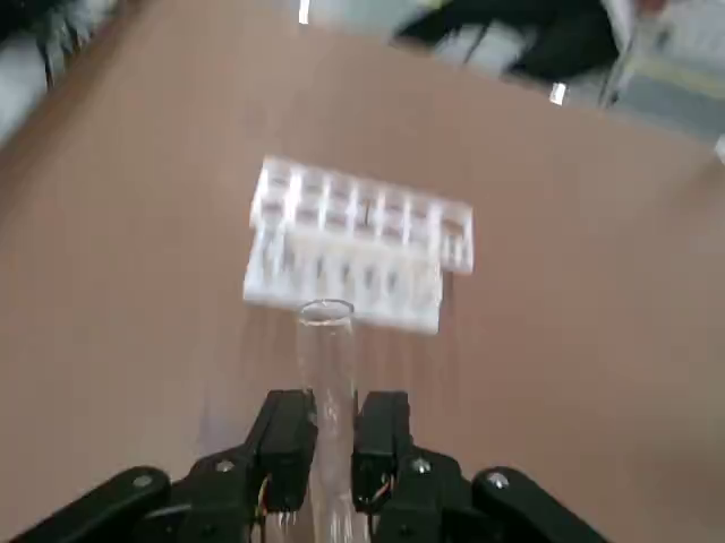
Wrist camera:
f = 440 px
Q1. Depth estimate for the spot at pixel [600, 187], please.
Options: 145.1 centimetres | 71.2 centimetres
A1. 71.2 centimetres

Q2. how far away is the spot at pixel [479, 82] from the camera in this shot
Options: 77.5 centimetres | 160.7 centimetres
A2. 77.5 centimetres

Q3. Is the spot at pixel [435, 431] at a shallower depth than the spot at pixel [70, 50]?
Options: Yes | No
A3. Yes

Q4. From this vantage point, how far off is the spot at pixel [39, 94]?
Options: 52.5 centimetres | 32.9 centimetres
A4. 52.5 centimetres

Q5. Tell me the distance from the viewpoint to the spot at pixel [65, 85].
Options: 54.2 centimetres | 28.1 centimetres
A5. 54.2 centimetres

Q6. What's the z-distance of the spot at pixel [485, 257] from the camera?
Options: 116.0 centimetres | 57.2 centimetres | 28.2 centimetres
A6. 57.2 centimetres

